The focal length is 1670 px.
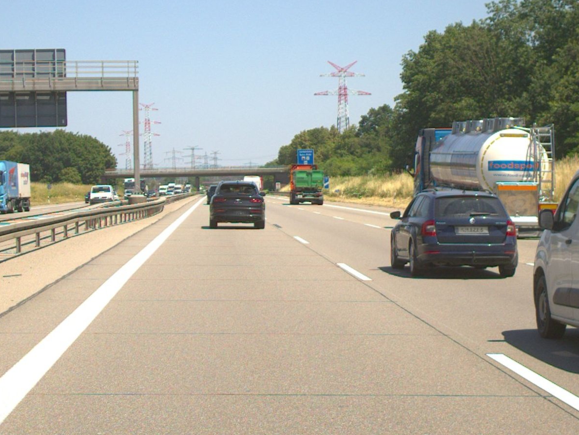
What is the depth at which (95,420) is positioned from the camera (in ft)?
35.8

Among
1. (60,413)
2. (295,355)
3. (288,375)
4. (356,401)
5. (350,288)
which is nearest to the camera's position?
(60,413)

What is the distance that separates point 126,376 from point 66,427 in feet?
9.34

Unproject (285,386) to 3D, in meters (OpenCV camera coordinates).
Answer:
(-0.03, 1.29, 12.84)

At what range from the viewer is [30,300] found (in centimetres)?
2171

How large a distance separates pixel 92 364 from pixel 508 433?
4.77 metres

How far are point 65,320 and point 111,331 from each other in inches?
62.9

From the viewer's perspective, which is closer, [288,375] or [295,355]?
[288,375]

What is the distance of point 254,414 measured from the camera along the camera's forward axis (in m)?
11.3

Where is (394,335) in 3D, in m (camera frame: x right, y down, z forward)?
(1.09, 1.21, 17.37)

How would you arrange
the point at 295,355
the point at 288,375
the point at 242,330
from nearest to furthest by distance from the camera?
the point at 288,375
the point at 295,355
the point at 242,330

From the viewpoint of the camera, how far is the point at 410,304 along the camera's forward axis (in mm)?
21864

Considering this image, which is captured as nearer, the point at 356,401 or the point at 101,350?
the point at 356,401

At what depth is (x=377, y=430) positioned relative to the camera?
419 inches

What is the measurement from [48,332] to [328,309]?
15.1 feet

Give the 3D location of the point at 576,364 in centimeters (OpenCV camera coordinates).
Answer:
(250, 127, 1469)

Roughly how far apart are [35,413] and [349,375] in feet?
11.0

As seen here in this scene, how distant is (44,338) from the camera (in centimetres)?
1664

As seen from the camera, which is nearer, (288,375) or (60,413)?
(60,413)

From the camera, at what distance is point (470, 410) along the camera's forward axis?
456 inches

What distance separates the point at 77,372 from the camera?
44.7ft

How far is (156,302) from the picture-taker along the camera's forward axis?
21889mm

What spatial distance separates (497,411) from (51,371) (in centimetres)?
401
